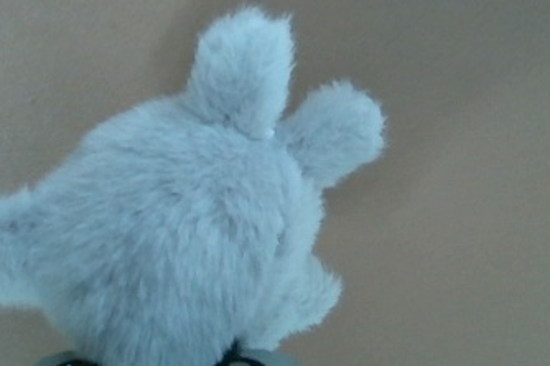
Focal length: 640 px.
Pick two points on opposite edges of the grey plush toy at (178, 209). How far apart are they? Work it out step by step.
Real size ≈ 6.5 cm
Opposite edges: (105, 120), (285, 338)
Apparent size = sqrt((285 - 105)^2 + (338 - 120)^2) = 283 px
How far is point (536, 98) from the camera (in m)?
0.220
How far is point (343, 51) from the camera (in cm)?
21.6
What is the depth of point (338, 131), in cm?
15.9
